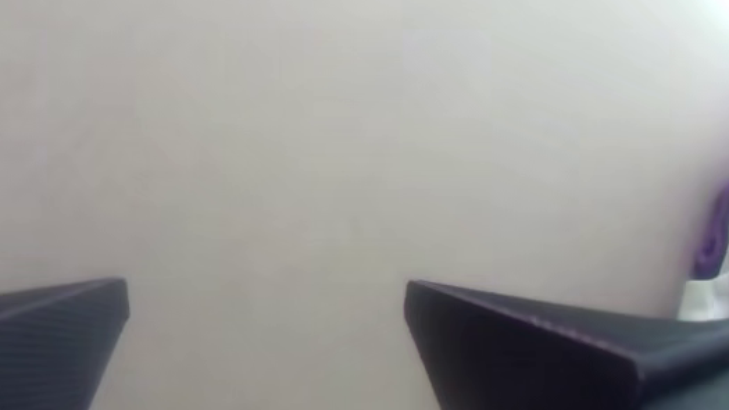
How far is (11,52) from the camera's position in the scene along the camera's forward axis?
0.579 ft

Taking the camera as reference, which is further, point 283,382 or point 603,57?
point 603,57

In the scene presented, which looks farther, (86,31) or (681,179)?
(681,179)

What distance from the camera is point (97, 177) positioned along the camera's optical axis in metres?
0.18

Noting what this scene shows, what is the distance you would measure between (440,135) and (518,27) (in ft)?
0.26

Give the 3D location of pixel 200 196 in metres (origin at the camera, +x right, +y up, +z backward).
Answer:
(-0.068, 0.003, -0.191)

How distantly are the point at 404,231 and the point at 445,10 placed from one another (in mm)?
110

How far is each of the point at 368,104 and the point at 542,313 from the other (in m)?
0.15

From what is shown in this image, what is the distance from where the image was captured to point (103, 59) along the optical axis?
0.19 meters

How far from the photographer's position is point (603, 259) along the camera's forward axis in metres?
0.23

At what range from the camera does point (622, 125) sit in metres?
0.24

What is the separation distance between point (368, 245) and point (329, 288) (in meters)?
0.03

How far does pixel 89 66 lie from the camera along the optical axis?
0.607 ft

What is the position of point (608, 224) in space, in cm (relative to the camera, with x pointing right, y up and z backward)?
(13.1, -1.2, -23.1)

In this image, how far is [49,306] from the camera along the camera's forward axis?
2.59 inches

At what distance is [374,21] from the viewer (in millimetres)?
213

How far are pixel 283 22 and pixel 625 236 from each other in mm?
208

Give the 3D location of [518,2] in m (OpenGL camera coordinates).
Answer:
(0.087, 0.105, -0.232)

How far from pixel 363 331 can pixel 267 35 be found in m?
0.14

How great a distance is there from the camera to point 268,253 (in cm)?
19.5

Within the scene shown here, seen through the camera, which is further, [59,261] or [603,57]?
[603,57]
